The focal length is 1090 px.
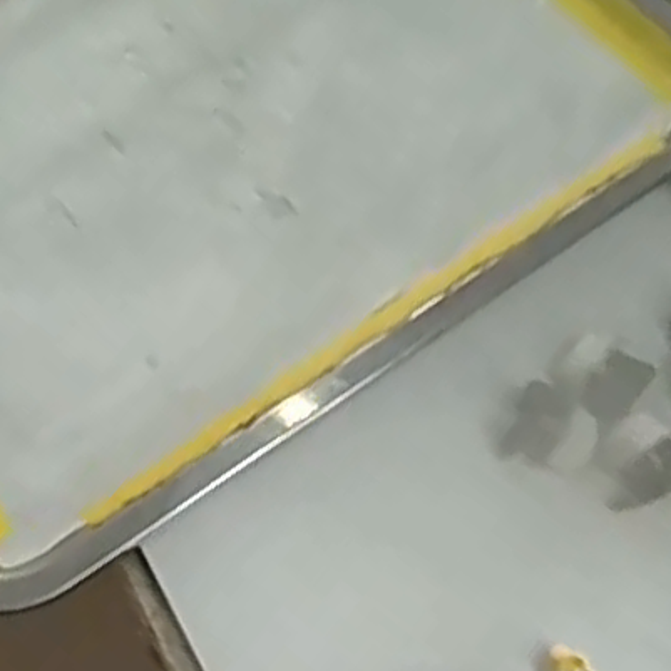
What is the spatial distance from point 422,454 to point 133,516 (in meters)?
0.097

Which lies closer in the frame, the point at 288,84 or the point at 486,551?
the point at 486,551

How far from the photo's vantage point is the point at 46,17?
0.435 metres

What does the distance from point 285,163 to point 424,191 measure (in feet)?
0.171

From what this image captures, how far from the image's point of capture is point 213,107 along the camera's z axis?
41.7 cm

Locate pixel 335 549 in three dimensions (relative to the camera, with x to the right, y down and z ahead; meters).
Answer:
(0.000, 0.070, 0.349)

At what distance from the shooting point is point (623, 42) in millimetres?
442

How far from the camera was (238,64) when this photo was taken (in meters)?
0.425

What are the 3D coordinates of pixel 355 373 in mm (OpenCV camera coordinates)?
(6, 13, 357)

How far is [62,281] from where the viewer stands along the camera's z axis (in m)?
0.375

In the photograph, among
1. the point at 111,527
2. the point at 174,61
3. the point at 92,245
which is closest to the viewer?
the point at 111,527

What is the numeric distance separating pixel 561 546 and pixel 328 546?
74mm

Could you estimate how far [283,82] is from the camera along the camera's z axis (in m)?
0.422

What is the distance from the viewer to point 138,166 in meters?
0.403

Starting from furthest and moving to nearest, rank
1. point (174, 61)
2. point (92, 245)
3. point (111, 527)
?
1. point (174, 61)
2. point (92, 245)
3. point (111, 527)

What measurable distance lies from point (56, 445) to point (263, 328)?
81 millimetres

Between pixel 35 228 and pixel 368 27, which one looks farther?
pixel 368 27

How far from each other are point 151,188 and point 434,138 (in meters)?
0.107

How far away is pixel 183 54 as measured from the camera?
1.403 feet

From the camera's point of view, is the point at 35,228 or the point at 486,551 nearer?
the point at 486,551

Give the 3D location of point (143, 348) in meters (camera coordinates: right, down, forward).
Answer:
(-0.065, 0.005, 0.362)

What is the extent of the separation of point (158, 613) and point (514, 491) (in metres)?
0.121

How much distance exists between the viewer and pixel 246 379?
364 millimetres
